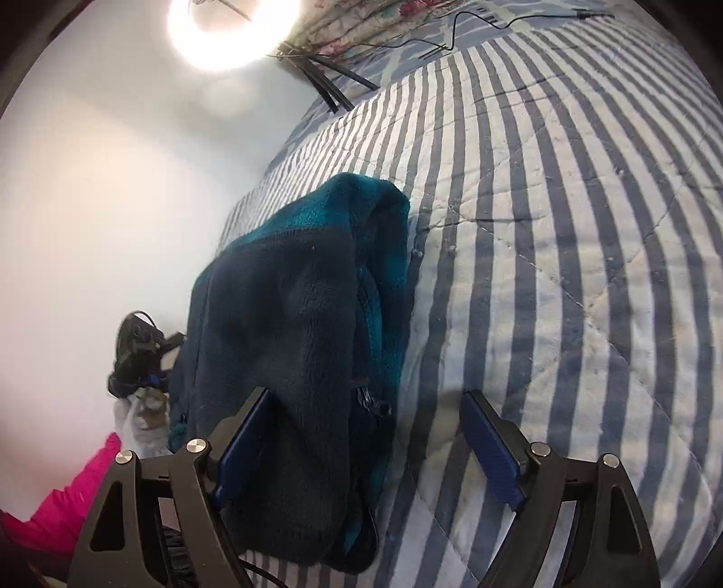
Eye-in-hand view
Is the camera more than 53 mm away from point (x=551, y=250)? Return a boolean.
true
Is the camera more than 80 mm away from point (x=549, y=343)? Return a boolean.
true
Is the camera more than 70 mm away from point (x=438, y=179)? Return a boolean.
true
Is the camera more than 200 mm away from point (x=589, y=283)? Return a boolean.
false
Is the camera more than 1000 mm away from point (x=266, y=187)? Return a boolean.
false
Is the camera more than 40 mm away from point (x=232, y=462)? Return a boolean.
true
